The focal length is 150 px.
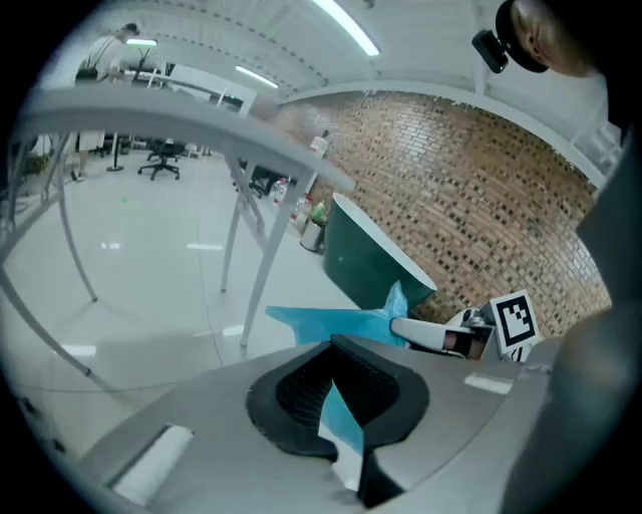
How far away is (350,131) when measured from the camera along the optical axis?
182.2 cm

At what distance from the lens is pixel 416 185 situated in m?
1.320

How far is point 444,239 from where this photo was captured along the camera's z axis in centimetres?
117.0

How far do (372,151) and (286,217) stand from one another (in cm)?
196.1

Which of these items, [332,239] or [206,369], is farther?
[332,239]

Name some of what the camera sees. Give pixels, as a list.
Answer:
- bag (336,322)

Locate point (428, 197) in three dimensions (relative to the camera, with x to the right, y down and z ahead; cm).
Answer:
(103.3, -60.7, 124.8)

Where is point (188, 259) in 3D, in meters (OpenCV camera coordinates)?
(-0.829, 0.002, 0.748)

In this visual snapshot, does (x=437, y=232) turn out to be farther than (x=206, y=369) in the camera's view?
Yes

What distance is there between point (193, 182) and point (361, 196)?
237.7 centimetres

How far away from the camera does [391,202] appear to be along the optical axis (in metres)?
1.519

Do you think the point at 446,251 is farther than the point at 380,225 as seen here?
No

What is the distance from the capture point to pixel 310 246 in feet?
5.315

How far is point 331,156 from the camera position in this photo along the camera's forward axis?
6.805 ft

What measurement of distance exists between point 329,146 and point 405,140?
1220mm

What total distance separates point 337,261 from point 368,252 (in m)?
0.302

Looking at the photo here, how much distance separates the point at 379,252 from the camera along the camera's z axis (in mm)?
985

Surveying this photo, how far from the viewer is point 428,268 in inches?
50.26
